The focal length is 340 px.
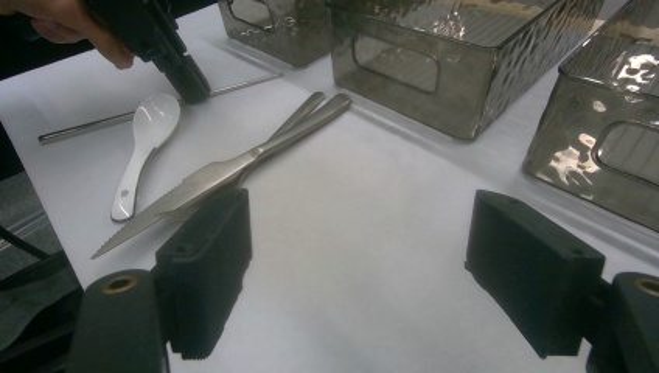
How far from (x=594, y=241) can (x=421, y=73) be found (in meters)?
0.15

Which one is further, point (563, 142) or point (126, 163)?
point (126, 163)

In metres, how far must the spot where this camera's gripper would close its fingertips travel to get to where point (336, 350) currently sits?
0.09

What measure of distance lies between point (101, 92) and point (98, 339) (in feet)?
1.33

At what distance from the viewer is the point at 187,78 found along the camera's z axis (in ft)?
1.03

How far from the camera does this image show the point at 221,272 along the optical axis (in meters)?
0.08

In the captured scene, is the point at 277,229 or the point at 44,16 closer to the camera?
the point at 277,229

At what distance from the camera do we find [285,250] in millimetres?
211

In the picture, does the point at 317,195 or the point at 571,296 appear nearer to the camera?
the point at 571,296

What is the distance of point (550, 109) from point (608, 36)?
0.328 feet

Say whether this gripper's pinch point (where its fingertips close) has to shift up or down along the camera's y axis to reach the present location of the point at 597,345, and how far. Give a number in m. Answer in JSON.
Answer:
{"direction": "down", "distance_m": 0.025}

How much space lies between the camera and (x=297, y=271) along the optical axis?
201 millimetres

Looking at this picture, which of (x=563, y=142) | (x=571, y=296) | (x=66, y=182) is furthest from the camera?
(x=66, y=182)

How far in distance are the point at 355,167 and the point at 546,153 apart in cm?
12.6

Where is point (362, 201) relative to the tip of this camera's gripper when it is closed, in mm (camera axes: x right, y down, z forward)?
(15, 4, 121)

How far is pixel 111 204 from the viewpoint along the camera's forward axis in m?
0.25

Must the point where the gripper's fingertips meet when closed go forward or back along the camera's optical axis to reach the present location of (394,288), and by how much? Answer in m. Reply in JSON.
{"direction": "forward", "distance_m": 0.076}

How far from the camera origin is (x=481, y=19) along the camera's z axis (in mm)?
412

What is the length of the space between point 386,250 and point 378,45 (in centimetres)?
16.2

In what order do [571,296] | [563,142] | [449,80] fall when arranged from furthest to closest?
1. [449,80]
2. [563,142]
3. [571,296]

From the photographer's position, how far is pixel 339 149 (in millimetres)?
271

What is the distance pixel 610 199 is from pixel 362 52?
0.20 meters

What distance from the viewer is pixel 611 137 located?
0.21m

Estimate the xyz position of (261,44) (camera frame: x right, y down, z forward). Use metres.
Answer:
(-0.077, -0.163, 0.386)

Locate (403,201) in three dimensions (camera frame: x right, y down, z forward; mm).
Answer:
(51, 10, 230)

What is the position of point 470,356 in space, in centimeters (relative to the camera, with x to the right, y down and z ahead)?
(6.8, 8.2, 16.2)

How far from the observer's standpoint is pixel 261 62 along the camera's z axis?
0.38 metres
